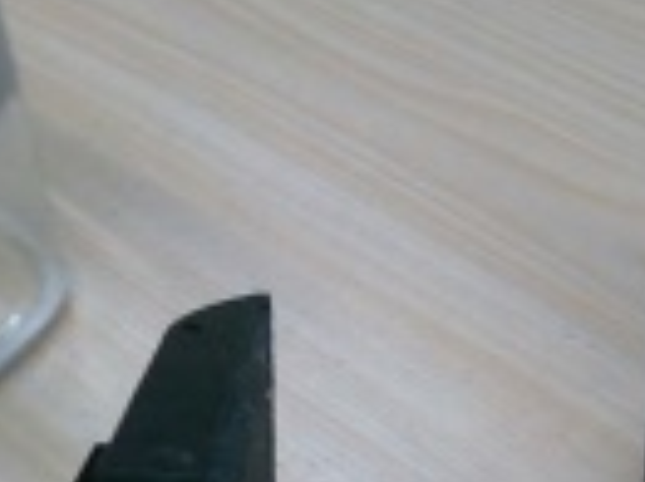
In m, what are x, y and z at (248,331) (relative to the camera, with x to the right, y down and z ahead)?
(-0.007, 0.008, 0.098)

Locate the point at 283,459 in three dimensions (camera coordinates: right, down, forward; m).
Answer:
(-0.008, 0.049, 0.237)

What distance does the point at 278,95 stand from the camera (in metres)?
0.323

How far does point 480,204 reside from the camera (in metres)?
0.293

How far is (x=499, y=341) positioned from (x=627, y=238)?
0.052m

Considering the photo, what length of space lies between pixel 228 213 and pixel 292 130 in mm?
38

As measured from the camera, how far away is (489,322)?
0.264 m

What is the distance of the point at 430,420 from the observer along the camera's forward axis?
0.244 meters

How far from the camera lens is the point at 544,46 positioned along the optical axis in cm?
34.2

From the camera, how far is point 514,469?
236 millimetres

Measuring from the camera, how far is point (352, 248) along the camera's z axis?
0.922 feet

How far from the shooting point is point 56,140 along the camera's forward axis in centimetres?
30.8

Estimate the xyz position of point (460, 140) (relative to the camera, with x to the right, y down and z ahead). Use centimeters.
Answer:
(4.0, -2.9, 31.1)

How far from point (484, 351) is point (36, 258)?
112mm

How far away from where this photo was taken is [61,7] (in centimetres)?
35.2
